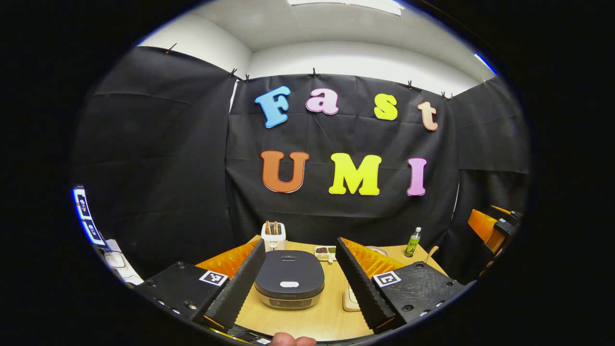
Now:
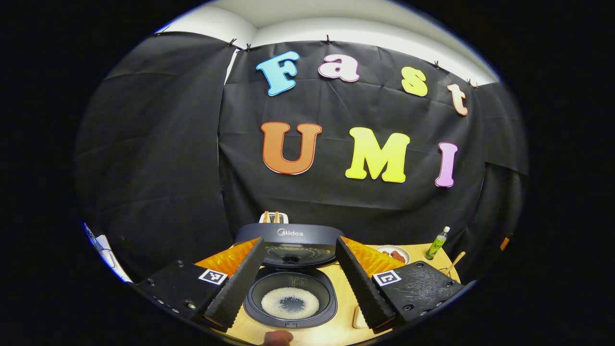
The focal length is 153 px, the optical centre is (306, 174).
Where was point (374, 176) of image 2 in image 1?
[352, 191]
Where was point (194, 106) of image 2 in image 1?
[205, 135]
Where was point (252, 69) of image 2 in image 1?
[251, 102]
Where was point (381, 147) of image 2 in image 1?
[357, 168]
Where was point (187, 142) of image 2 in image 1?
[199, 164]
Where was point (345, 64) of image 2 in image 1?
[327, 98]
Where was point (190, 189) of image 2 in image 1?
[201, 204]
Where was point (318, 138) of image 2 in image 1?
[306, 163]
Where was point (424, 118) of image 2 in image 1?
[394, 140]
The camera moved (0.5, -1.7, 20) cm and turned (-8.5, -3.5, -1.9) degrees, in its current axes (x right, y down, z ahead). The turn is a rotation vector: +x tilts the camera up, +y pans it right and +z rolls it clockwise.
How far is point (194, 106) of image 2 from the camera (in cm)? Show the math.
Match in image 1: (205, 135)
Lens distortion: too large to triangulate
Estimated depth: about 56.0 cm
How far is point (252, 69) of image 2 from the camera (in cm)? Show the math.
Match in image 1: (251, 102)
Lens distortion: too large to triangulate
Estimated depth: about 69.8 cm
